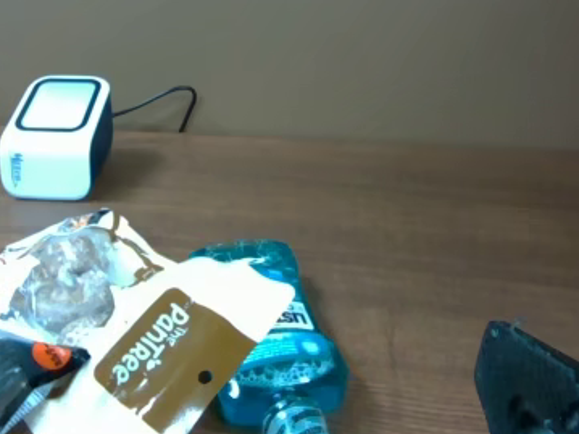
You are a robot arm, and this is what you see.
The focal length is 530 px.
Moving the center of a region of interest from the blue bottle seen at [286, 388] over to the white barcode scanner, is the horizontal move to the left or right? Answer: Left.
Which of left or right would make the claim 'the white barcode scanner isn't on the gripper's ___' a lie, judging by the camera view? Answer: Left.
Suppose both were swapped for identical balls at the same spots. Which ball would appear tinier, the white barcode scanner or the blue bottle seen at [286, 388]? Answer: The white barcode scanner.
Suppose a lens blur is added that grows stronger with distance from the camera. Which of the white barcode scanner or the blue bottle seen at [286, 388] would be less blurred? Answer: The blue bottle.
